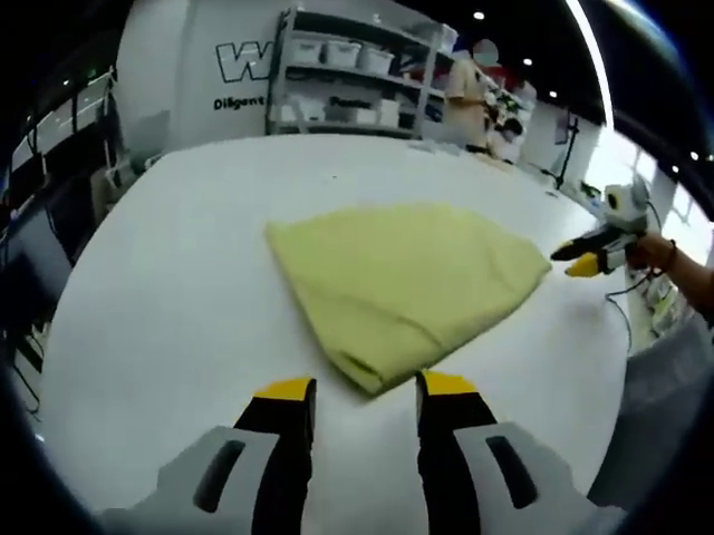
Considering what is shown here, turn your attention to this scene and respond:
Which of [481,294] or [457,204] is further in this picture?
[457,204]

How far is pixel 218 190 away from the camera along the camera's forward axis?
13.56 inches

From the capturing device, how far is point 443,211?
1.218 ft

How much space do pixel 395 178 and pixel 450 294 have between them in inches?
13.80

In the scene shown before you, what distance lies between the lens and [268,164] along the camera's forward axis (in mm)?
471

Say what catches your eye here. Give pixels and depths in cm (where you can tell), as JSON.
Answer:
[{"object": "big round white table", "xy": [167, 290], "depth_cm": 16.7}, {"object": "folded yellow cloth garment", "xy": [407, 279], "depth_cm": 22.0}, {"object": "grey metal shelf rack", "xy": [357, 78]}, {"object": "light shirt", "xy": [468, 95], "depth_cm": 114.8}]

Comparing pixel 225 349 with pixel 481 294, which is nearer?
pixel 225 349

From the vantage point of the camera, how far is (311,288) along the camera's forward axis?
19.2 cm

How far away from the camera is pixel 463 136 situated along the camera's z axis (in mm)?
1348

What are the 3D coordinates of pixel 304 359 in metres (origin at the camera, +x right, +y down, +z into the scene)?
(-0.039, 0.063, 0.149)

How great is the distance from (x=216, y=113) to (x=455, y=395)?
8.630ft

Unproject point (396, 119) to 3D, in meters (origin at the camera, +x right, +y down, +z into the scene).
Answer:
(0.373, -1.576, 2.165)

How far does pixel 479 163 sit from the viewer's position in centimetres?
101.9

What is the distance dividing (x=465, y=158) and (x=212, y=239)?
3.817ft

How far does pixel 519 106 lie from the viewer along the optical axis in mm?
3039

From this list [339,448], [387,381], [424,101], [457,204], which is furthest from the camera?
[424,101]

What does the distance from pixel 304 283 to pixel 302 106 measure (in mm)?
2239

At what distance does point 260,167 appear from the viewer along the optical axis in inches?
17.66
